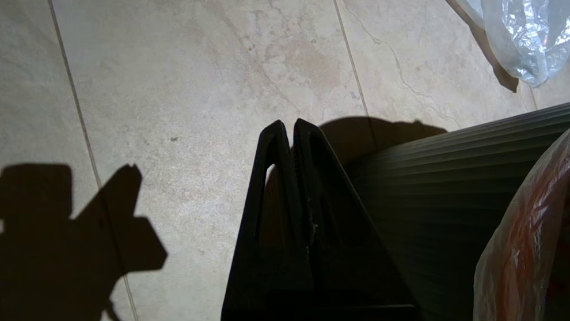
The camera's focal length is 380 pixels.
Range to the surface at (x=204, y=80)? The camera is 37.1 cm from the surface at (x=204, y=80).
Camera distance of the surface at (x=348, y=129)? About 43.5 cm.
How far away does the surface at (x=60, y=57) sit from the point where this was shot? Close to 31.6 cm.
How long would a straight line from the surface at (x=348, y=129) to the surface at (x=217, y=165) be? Best guess: 16.0 cm.
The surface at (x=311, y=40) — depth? Approximately 42.6 cm.
